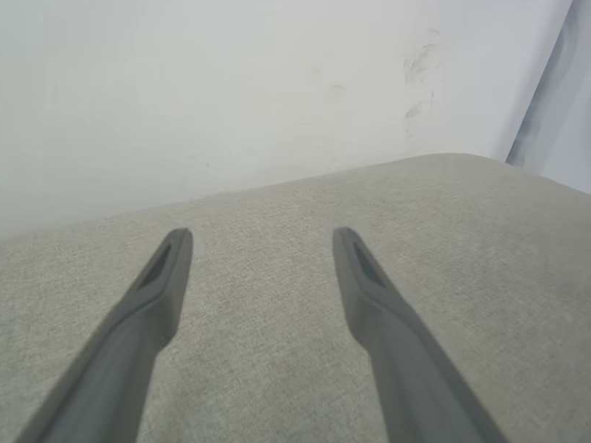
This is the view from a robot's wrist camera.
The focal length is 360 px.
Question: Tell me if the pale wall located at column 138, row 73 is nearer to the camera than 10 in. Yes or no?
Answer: No.

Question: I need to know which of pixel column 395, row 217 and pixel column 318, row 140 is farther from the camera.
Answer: Pixel column 318, row 140 is further away.

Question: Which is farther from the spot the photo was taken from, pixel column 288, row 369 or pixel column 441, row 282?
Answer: My answer is pixel column 441, row 282.

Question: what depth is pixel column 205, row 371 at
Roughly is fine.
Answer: The camera is 7 in from pixel column 205, row 371.

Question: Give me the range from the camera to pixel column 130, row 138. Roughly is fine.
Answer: The camera is 17 in from pixel column 130, row 138.

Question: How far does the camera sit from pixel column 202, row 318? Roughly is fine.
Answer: 8 in from the camera.

